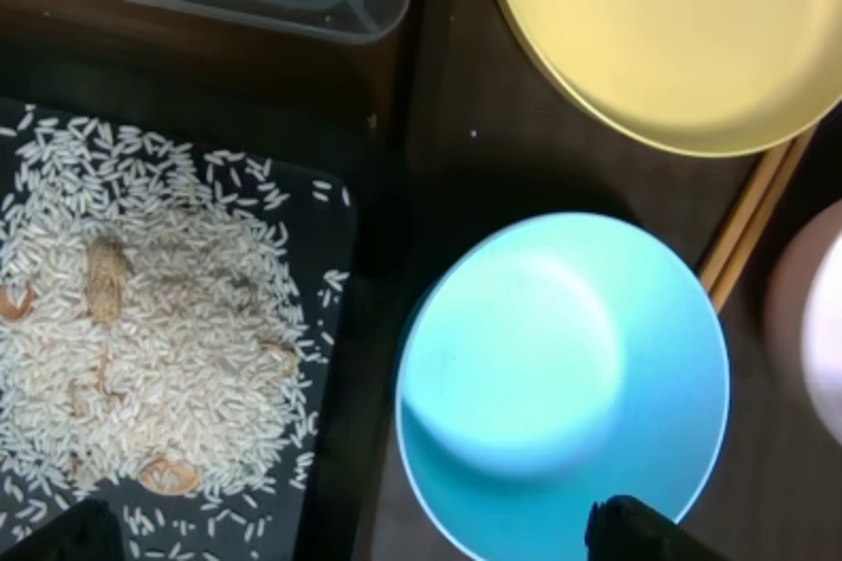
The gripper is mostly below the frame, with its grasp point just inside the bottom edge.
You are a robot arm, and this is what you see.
**Question:** By how much, and which way, is the light blue bowl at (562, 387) off to the side of the gripper? Tell me briefly.
**Answer:** 0.082 m right, approximately.

**Question:** Would a 0.3 m advance of the TCP along its approach vector fall short of the light blue bowl? Answer yes or no.
**Answer:** No

